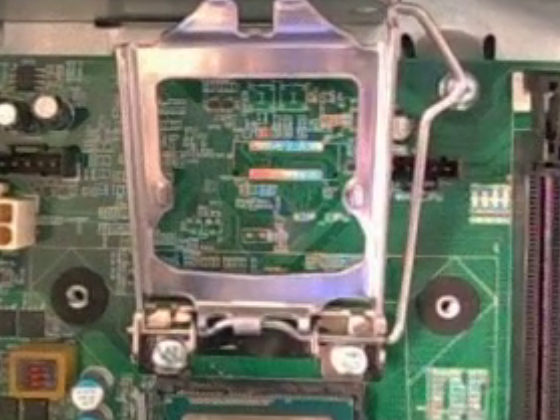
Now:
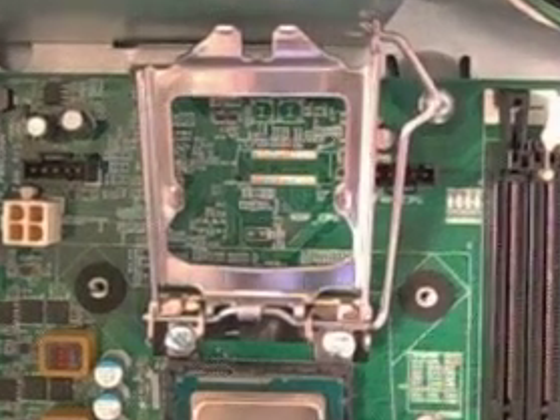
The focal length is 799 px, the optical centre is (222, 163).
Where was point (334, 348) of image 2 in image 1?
[343, 365]
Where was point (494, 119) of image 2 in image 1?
[525, 106]
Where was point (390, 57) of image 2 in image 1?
[405, 36]
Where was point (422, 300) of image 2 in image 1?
[443, 310]
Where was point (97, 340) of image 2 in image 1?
[76, 356]
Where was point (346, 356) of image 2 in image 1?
[357, 374]
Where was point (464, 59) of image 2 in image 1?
[489, 39]
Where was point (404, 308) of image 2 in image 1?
[422, 319]
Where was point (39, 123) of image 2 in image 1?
[8, 111]
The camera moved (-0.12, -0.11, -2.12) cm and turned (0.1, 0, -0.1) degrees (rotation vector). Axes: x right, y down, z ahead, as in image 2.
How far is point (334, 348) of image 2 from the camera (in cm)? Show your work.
Match in image 1: (343, 365)
Lens distortion: small
Corrected for the turn = (343, 365) rotated by (-0.1, 0, 0.1) degrees = (343, 367)
Parallax in y = 367 - 348 = 19 px
Pixels from centre = 367 - 163 = 204 px
Depth = (focal length * move down - pixels from centre * move ahead) / parallax = (799 * (-0.11) - 204 * (-2.12)) / 19 = (-87.89 - (-432.48)) / 19 = 344.59 / 19 = 18.1 cm
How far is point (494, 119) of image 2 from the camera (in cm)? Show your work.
Match in image 1: (525, 106)
Lens distortion: small
Corrected for the turn = (525, 106) rotated by (-0.1, 0, 0.1) degrees = (525, 108)
Parallax in x = 525 - 494 = 31 px
Pixels from centre = 525 - 222 = 303 px
Depth = (focal length * move right - pixels from centre * move ahead) / parallax = (799 * (-0.12) - 303 * (-2.12)) / 31 = (-95.88 - (-642.36)) / 31 = 546.48 / 31 = 17.6 cm
